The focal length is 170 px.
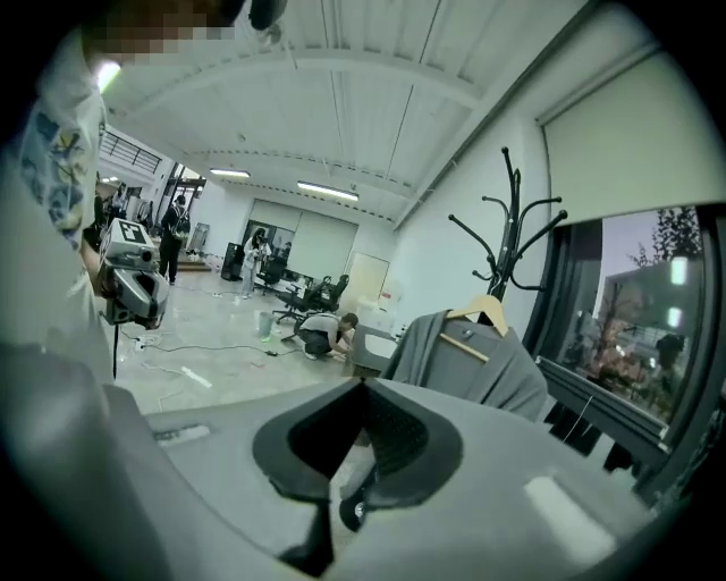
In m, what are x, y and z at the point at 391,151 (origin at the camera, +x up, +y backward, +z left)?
(1.806, -1.885, -0.355)

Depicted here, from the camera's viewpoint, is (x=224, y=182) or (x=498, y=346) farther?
(x=224, y=182)

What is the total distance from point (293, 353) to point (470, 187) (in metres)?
2.653

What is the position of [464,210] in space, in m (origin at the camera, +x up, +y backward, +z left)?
(0.660, -1.253, -0.840)

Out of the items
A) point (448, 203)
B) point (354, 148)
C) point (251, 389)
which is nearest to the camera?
point (251, 389)

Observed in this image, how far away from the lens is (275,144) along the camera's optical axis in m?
2.203

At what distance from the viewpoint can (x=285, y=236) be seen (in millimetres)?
4353

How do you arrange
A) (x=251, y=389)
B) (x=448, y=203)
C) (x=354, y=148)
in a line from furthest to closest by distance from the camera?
1. (x=354, y=148)
2. (x=448, y=203)
3. (x=251, y=389)

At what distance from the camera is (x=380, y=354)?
1.127 m

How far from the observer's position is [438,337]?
0.484 m

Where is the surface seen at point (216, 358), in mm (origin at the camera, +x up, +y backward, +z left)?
(-710, -1353, 1522)

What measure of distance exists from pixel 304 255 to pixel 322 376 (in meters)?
3.449

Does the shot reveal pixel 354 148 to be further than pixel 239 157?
No

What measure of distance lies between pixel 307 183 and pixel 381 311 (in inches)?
104.62

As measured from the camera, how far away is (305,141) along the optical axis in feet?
6.665

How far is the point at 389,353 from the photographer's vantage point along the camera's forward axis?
1.195m

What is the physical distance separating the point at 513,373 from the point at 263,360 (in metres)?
2.126

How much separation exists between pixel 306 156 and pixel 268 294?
333.4cm

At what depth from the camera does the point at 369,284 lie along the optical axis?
13.712ft

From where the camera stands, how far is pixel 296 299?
297.6 centimetres

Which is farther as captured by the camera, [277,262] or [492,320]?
[277,262]

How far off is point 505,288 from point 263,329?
8.569ft

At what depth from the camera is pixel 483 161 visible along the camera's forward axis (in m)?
1.048
